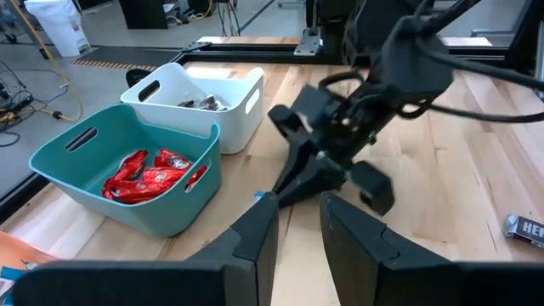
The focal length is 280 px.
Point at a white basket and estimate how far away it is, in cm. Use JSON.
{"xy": [168, 87], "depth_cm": 49.3}
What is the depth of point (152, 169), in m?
0.366
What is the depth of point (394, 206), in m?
0.320
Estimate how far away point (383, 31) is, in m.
0.307
